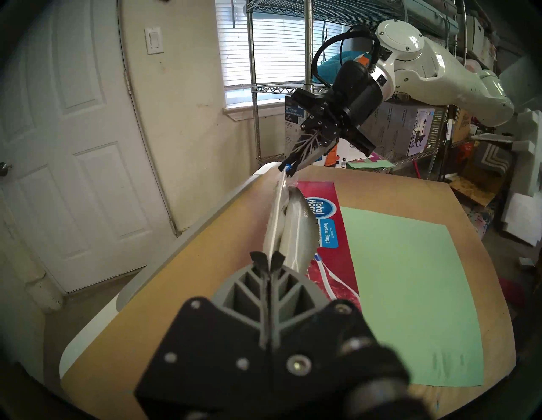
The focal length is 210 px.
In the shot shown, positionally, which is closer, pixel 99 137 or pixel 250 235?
pixel 250 235

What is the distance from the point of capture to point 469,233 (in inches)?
11.97

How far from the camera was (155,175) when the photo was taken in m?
1.028

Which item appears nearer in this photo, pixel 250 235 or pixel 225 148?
pixel 250 235

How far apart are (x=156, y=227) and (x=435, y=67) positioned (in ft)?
4.424

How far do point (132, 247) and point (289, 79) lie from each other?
138.3 cm

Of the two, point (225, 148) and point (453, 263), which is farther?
point (225, 148)

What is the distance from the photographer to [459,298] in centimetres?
20.7

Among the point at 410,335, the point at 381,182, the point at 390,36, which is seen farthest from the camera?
the point at 381,182

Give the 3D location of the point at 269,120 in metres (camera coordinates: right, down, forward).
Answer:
(0.001, -0.505, 1.152)

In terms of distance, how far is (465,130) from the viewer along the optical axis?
1.404m

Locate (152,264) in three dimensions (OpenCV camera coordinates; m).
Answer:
(-0.164, 0.077, 0.274)

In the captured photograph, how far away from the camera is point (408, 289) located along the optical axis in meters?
0.231

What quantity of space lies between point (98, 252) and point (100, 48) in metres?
1.052

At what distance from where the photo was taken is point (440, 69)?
0.856ft

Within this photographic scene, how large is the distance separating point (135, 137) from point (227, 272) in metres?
0.962

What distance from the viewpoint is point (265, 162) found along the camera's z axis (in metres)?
1.206

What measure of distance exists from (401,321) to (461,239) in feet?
0.698

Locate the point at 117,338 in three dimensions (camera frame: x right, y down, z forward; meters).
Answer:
(-0.163, 0.139, 0.185)

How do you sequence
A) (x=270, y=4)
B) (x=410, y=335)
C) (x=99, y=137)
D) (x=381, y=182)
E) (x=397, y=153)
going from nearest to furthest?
(x=410, y=335) < (x=381, y=182) < (x=270, y=4) < (x=99, y=137) < (x=397, y=153)

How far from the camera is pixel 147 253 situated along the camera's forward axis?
1.224 meters

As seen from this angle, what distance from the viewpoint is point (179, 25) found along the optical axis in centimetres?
73.3

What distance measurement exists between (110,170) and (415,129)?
164.7 cm
